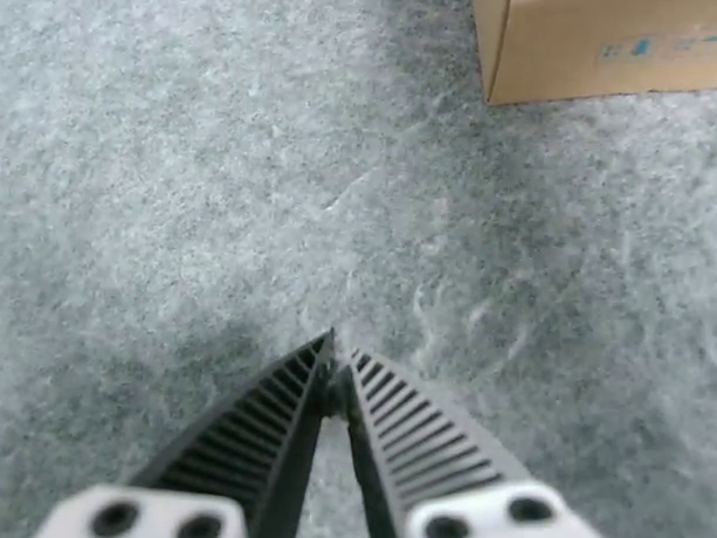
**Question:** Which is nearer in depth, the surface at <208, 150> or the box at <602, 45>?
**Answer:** The box at <602, 45>.

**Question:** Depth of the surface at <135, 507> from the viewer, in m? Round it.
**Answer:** 0.07 m.

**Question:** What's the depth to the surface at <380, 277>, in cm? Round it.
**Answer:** 18 cm.

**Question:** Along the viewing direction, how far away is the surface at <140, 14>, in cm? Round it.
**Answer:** 23 cm.

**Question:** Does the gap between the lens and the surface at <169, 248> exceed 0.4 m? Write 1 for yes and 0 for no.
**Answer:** 0

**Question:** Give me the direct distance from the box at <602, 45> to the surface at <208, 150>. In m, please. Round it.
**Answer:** 0.14 m.

